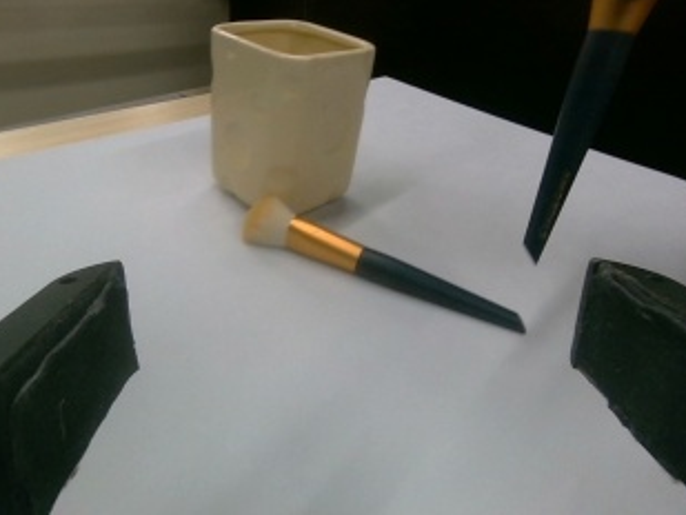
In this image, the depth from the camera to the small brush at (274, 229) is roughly 29.1 centimetres.
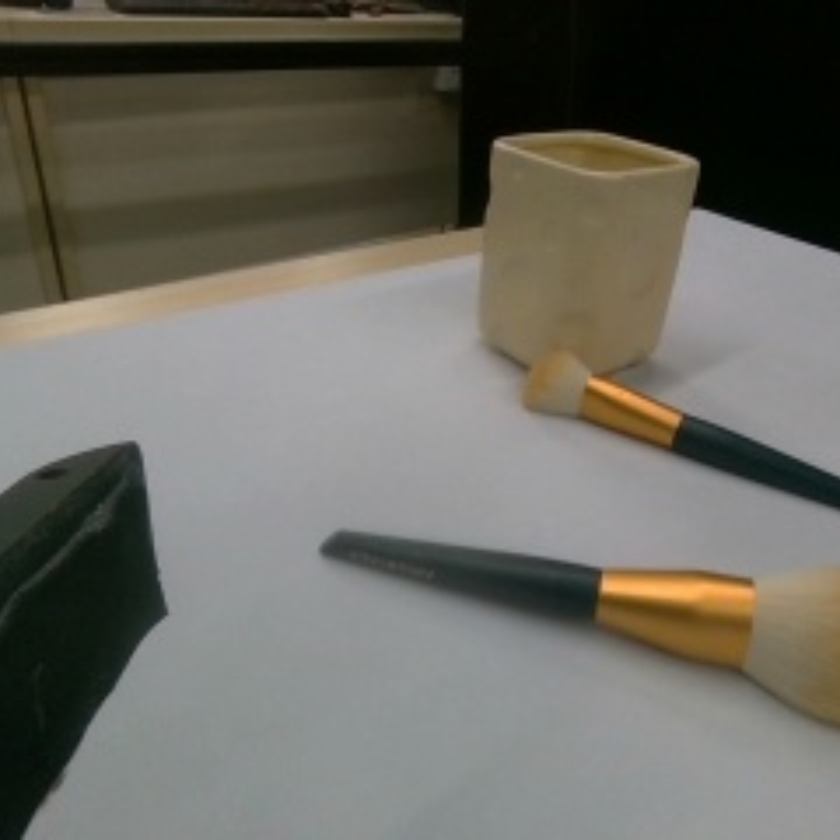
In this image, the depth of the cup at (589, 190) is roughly 33.5 centimetres.
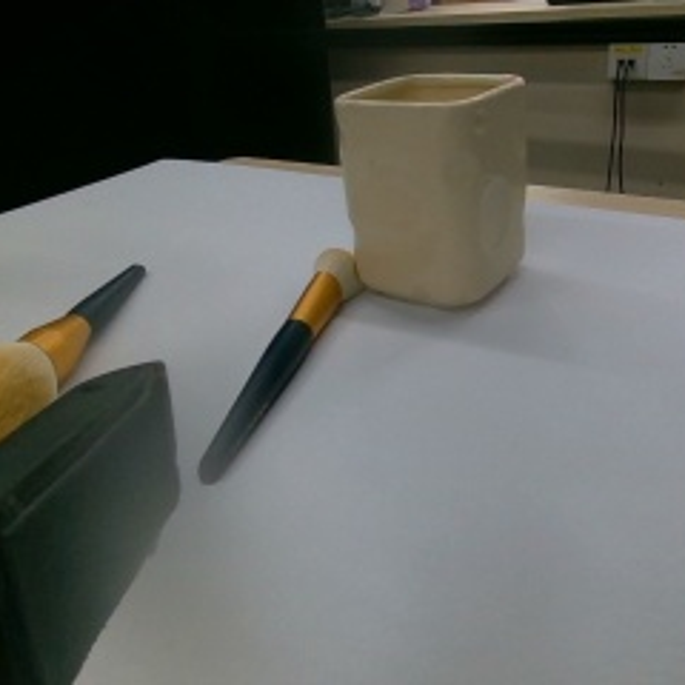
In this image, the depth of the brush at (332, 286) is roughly 33.9 centimetres.
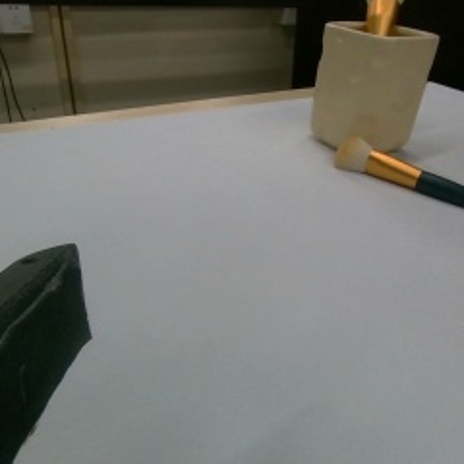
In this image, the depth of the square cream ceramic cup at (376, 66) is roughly 35.1 centimetres.
